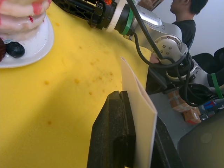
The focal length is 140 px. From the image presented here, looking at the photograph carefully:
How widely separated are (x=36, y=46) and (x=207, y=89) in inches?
12.83

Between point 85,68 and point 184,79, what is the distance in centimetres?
22.6

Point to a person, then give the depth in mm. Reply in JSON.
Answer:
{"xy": [182, 13], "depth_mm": 880}

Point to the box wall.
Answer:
[139, 115]

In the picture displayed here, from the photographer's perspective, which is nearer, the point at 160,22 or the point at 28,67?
the point at 28,67

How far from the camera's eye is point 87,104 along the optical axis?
154mm

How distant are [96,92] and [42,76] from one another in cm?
6.5

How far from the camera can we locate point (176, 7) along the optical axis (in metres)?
0.88

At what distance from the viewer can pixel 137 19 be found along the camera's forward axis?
0.20m

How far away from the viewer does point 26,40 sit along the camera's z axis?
12.1cm

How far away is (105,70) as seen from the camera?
0.671 feet

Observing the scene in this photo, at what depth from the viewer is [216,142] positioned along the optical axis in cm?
20.9

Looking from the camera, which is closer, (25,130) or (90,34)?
(25,130)

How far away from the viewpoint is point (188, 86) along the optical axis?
1.020 feet

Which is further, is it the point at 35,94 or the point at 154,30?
the point at 154,30

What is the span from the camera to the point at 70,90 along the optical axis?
0.14 meters

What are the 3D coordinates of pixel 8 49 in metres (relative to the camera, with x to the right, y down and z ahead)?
(-0.078, -0.026, 0.104)

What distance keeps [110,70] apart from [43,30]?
0.10 metres

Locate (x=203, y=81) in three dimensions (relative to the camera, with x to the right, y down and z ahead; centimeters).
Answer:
(20.1, -0.6, 30.2)
